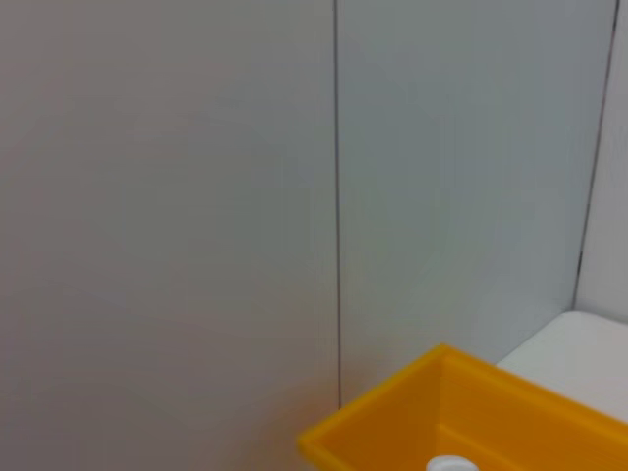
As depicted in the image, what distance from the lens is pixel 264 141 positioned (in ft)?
1.046

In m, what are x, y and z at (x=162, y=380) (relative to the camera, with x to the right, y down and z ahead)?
(-0.075, 0.074, 0.311)

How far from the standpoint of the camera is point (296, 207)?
1.140ft

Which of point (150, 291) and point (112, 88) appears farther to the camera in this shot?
point (150, 291)

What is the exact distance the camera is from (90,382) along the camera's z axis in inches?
11.15

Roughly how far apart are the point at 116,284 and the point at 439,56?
0.864 feet

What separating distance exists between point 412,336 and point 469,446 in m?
0.095

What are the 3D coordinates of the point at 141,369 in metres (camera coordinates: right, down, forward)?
(-0.083, 0.066, 0.301)

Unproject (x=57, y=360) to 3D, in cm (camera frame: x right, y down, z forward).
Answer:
(-11.1, 5.5, 26.9)

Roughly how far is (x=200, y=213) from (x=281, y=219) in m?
0.056

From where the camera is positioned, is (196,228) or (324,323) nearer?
(196,228)

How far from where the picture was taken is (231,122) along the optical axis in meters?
0.301

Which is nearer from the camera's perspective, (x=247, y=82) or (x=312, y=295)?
(x=247, y=82)

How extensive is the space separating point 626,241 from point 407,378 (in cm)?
40.1

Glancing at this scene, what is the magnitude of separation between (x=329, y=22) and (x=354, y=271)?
0.159 meters

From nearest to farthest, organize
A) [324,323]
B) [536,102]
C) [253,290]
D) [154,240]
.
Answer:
[154,240] → [253,290] → [324,323] → [536,102]

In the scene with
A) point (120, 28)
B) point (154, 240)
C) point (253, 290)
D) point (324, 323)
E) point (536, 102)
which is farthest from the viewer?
point (536, 102)

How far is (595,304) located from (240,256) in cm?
53.4

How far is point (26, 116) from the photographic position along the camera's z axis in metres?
0.235

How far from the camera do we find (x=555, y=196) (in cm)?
60.7

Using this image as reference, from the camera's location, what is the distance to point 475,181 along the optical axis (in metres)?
0.484

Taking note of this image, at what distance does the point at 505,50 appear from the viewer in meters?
0.469

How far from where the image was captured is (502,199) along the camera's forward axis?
1.727ft
